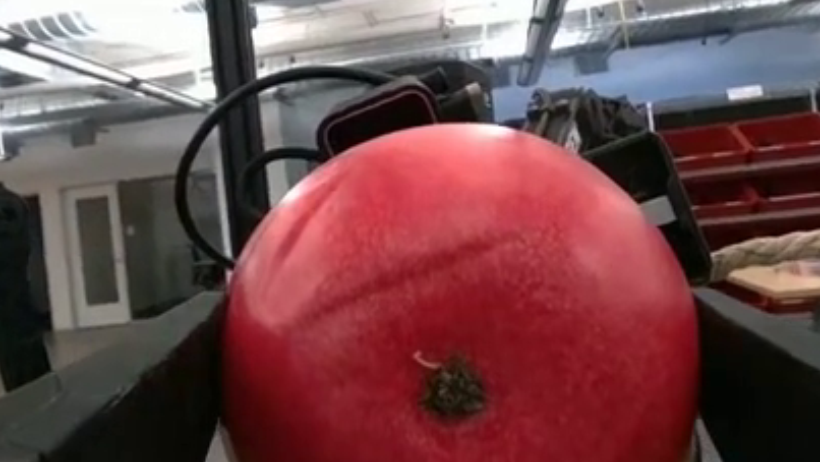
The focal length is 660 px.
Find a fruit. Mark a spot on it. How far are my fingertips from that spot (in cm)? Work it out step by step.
Where the fingertips would meet: at (451, 314), depth: about 10.9 cm
Fruit: at (458, 334), depth: about 8.3 cm
Forward = object depth - fingertip depth = 8.3 - 10.9 = -2.6 cm
Right of the fingertips: about -0.2 cm
Down from the fingertips: about -0.2 cm
Straight-line distance = sqrt(forward^2 + right^2 + down^2) = sqrt((-2.6)^2 + (-0.2)^2 + (-0.2)^2) = 2.6 cm
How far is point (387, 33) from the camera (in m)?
4.856
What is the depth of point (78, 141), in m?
5.438
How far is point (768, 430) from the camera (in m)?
0.083
